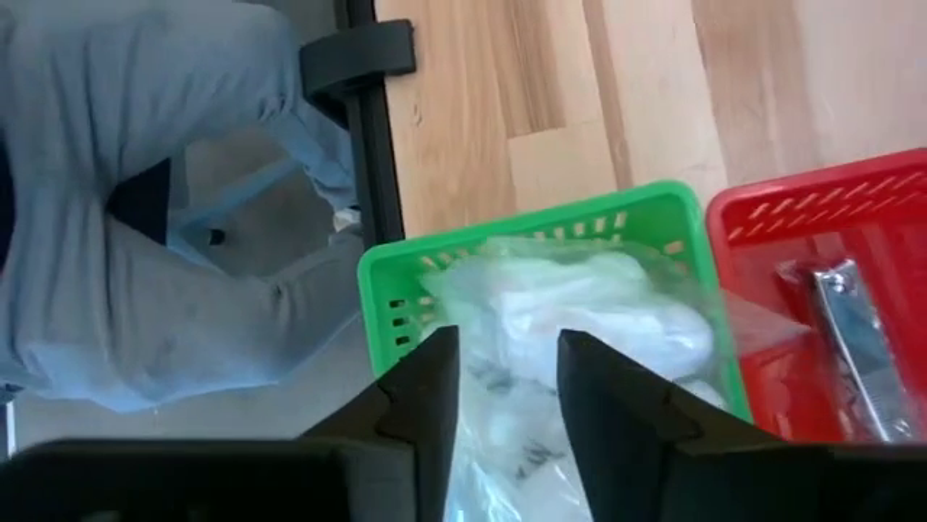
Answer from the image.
**Which way should the camera pan to bring the silvery tube at pixel (855, 341) to the middle of the frame: left or right?
A. left
B. right**
B

**If this photo were mirrored side-to-side, on which side of centre would the silvery tube at pixel (855, 341) be: left or right?
A. right
B. left**
B

